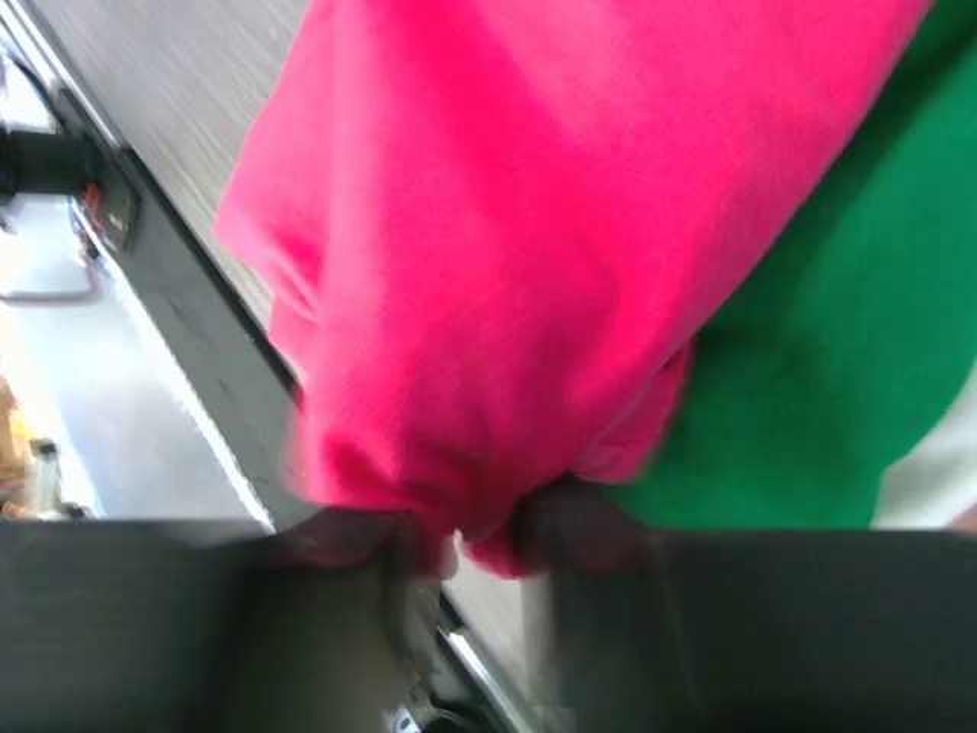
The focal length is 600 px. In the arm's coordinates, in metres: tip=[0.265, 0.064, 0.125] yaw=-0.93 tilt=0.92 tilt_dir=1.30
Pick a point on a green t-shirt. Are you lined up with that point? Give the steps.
Green t-shirt: pixel (840, 351)
Going straight down, the gripper lands at: (669, 367)
Error right in the picture ~ 0.073 m
Error up in the picture ~ 0.028 m
Picture right, in the arm's axes = (cos(yaw), sin(yaw)) = (cos(-0.93), sin(-0.93)) = (0.598, -0.802)
Picture up, in the arm's axes = (-sin(yaw), cos(yaw)) = (0.802, 0.598)
Move = error right * picture right + error up * picture up = 0.073 * (0.598, -0.802) + 0.028 * (0.802, 0.598) = (0.066, -0.042) m
Target = tip + move = (0.265, 0.064) + (0.066, -0.042) = (0.331, 0.022) m
Length of the move = sqrt(0.066**2 + (-0.042)**2) = 0.078 m
Lined up (within 0.02 m)? 0.078 >= 0.02, so no
